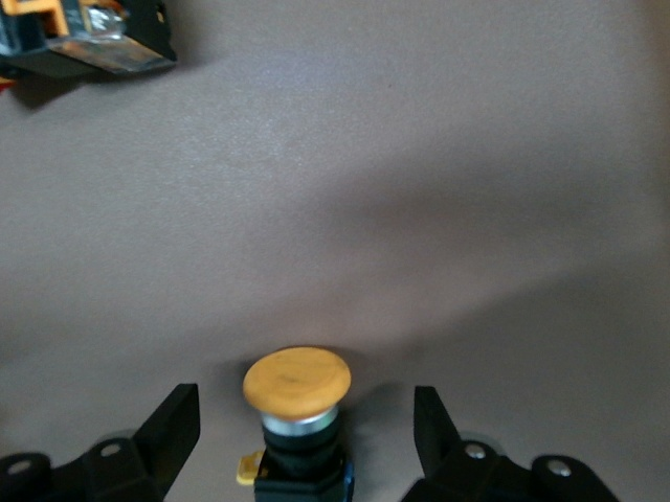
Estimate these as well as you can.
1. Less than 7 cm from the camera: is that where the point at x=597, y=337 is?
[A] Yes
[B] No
[B] No
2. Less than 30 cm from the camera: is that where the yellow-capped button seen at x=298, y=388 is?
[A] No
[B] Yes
[B] Yes
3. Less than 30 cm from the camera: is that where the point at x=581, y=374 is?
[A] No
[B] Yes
[B] Yes
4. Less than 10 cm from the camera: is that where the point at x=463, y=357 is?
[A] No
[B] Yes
[A] No
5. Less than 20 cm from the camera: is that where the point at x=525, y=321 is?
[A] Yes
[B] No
[A] Yes
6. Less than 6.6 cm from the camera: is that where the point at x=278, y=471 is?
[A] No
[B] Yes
[A] No
